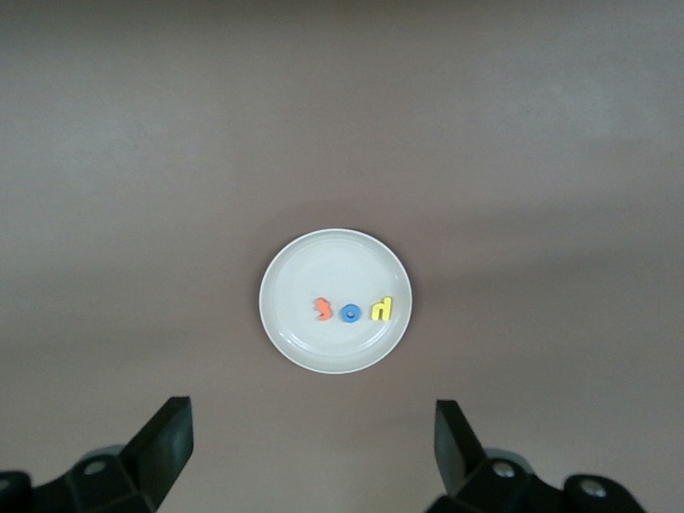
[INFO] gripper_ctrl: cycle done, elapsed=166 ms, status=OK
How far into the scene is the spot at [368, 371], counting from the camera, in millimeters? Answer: The spot at [368, 371] sits about 585 mm away.
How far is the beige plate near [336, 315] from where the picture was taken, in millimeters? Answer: I'd say 562 mm.
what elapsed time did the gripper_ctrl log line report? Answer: It reported an elapsed time of 166 ms.
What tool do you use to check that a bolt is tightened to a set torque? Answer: A torque wrench.
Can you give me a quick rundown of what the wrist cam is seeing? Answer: A round white plate sits on a plain, grayish-brown surface with three small colored pieces on it: one orange-red, one blue and one yellow. Two black gripper fingers come in from the bottom corners. Nothing is between the fingers.
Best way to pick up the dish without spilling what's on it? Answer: Grip the rim, keep it level, lift slowly.
